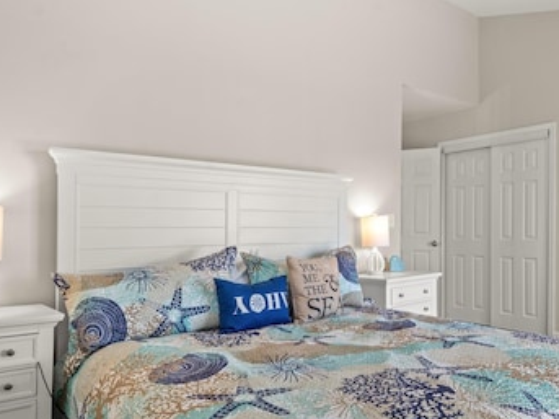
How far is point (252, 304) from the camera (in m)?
2.453
